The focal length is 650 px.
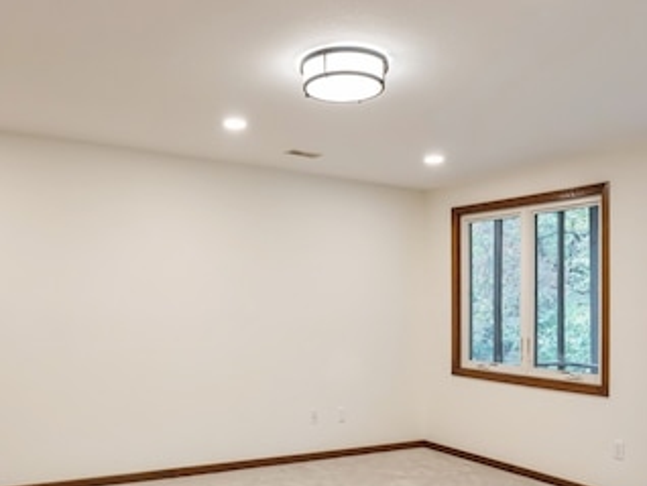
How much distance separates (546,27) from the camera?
282 centimetres

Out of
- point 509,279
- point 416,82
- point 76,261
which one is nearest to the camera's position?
point 416,82

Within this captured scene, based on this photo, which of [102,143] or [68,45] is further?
[102,143]

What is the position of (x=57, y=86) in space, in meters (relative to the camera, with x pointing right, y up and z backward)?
(-1.41, 0.82, -3.42)

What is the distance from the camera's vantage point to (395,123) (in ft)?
13.8

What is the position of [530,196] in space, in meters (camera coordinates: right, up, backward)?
(1.60, 0.35, -5.40)

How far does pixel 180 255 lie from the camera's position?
4972 millimetres

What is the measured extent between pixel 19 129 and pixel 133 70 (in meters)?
1.52

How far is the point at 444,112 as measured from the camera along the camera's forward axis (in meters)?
3.99

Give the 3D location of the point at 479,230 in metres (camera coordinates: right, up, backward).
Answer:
(1.36, 0.09, -6.00)

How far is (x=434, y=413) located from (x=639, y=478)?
6.48ft

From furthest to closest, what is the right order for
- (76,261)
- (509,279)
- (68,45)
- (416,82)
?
(509,279), (76,261), (416,82), (68,45)

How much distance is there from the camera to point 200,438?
16.1 ft

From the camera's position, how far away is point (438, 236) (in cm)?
625

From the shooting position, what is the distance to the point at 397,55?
311cm

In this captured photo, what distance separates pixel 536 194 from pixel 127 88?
331 centimetres

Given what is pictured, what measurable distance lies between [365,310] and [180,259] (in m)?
1.83

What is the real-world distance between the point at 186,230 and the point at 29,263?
47.4 inches

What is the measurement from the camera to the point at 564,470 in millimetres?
4902

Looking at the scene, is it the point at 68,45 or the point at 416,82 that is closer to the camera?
the point at 68,45

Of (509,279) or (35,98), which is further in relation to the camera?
(509,279)

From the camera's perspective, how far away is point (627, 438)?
4550 mm

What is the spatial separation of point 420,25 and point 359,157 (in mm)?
2344
